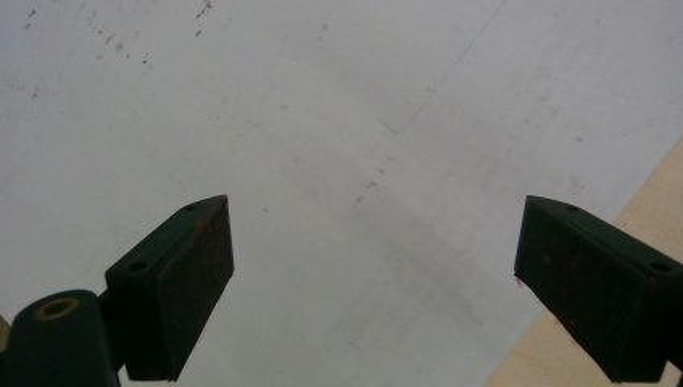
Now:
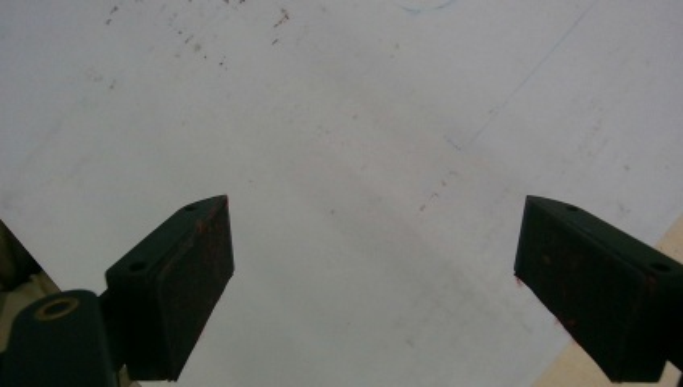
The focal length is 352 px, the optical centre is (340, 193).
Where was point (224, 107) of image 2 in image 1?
[150, 107]
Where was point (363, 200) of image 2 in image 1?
[296, 195]
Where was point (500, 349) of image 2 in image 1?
[449, 345]
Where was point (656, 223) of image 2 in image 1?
[613, 197]
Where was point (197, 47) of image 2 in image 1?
[119, 46]
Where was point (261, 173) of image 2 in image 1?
[191, 174]
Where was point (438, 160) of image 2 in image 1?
[375, 146]
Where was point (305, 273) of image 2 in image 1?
[240, 276]
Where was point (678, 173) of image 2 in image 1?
[636, 141]
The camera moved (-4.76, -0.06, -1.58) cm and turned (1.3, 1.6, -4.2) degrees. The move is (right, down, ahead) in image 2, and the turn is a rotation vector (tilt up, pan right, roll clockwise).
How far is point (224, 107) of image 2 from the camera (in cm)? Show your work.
In image 1: (150, 107)
Lens distortion: small
With the camera's turn undone = (150, 107) rotated by (-1.3, -1.6, 4.2) degrees = (145, 100)
Shift in x = 145 - 224 = -79 px
Pixels from centre = 145 - 340 = -195 px
Depth = (focal length * move right - pixels from centre * move ahead) / shift = (352 * (-4.76) - (-195) * (-1.58)) / (-79) = (-1675.52 - 308.1) / (-79) = -1983.62 / (-79) = 25.1 cm
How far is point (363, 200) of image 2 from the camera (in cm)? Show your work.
In image 1: (296, 195)
Lens distortion: small
With the camera's turn undone = (296, 195) rotated by (-1.3, -1.6, 4.2) degrees = (286, 199)
Shift in x = 286 - 363 = -77 px
Pixels from centre = 286 - 340 = -54 px
Depth = (focal length * move right - pixels from centre * move ahead) / shift = (352 * (-4.76) - (-54) * (-1.58)) / (-77) = (-1675.52 - 85.32) / (-77) = -1760.84 / (-77) = 22.9 cm
